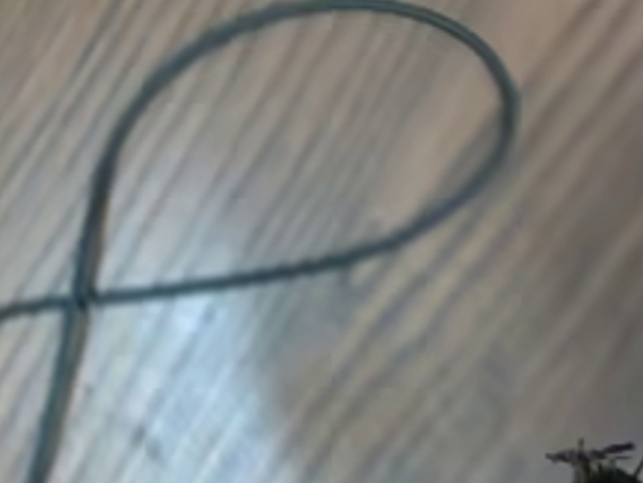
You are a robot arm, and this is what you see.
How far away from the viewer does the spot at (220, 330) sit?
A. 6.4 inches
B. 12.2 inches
B

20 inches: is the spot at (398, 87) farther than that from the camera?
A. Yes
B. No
B

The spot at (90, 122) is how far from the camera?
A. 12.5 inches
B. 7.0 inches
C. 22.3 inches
A

